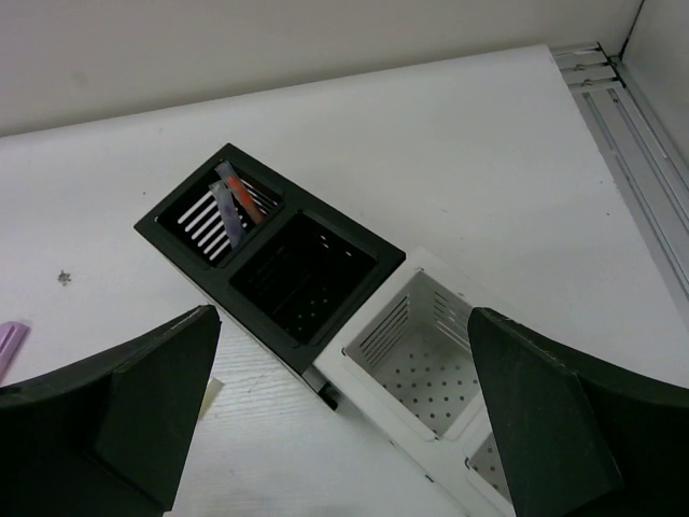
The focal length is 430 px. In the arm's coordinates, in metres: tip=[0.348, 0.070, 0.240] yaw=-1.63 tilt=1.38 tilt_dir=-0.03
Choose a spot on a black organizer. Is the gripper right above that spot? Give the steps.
Black organizer: at (305, 268)
Where the gripper would land: (372, 388)
Gap right in the picture ≈ -0.060 m
Gap up in the picture ≈ 0.120 m
Picture right, in the arm's axes = (cos(yaw), sin(yaw)) = (cos(-1.63), sin(-1.63)) = (-0.059, -0.998)
Picture up, in the arm's axes = (-sin(yaw), cos(yaw)) = (0.998, -0.059)
Move = gap right × picture right + gap up × picture up = -0.060 × (-0.059, -0.998) + 0.120 × (0.998, -0.059) = (0.123, 0.053) m
Target = tip + move = (0.348, 0.070) + (0.123, 0.053) = (0.471, 0.123) m
Length of the move = √(0.123² + 0.053²) = 0.134 m
Lined up (within 0.02 m)? 0.134 ≥ 0.02, so no
